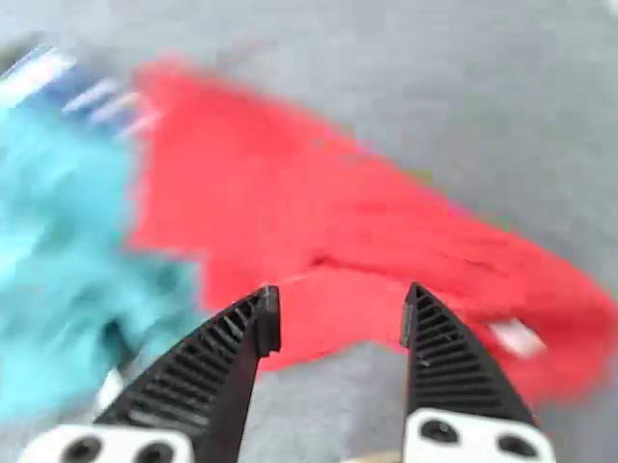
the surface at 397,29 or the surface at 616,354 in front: The surface at 616,354
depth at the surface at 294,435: 0.281 m
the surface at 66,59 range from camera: 0.320 m
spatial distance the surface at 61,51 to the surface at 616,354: 0.417 m
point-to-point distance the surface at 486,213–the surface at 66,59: 0.312 m
